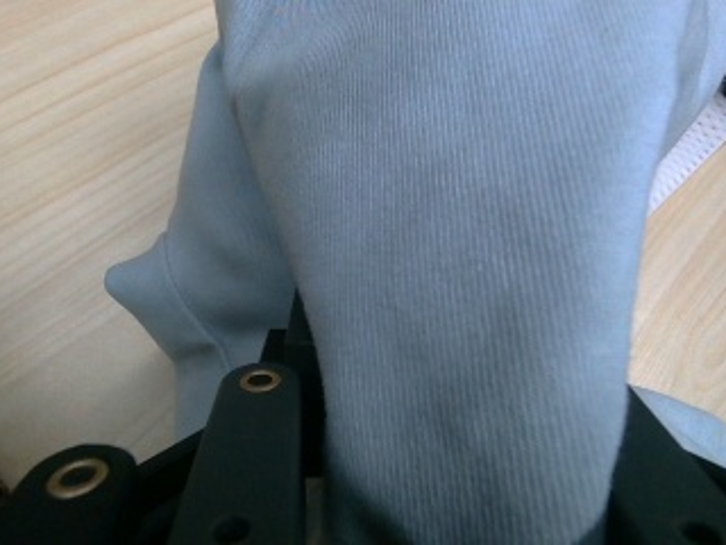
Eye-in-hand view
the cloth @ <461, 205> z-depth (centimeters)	6.7
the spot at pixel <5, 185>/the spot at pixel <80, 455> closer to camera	spot at pixel <80, 455>
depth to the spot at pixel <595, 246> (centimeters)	6.2
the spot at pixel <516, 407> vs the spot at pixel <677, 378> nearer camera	spot at pixel <516, 407>
